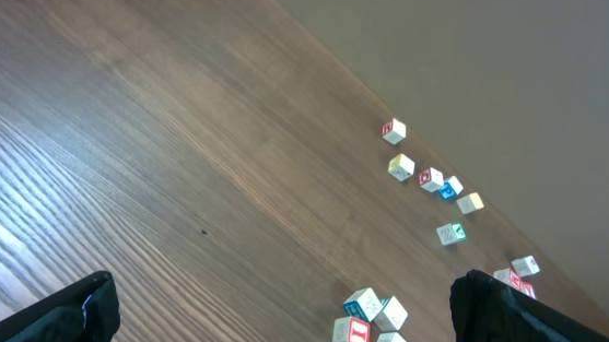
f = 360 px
What's the z-distance of the spot at 230,56 from the camera in mm? Answer in JSON.
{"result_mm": 537}
Compute the norm of the vector from the spot at 359,331 to the spot at 418,193. Measure in mm. Answer in JSON.
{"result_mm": 297}
How much further away from here is the spot at 248,298 than the spot at 516,334 in mm? Answer in JSON.
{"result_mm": 309}
Give the depth of the spot at 418,193 relative to the camera. Measure in mm. Answer in JSON.
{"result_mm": 628}
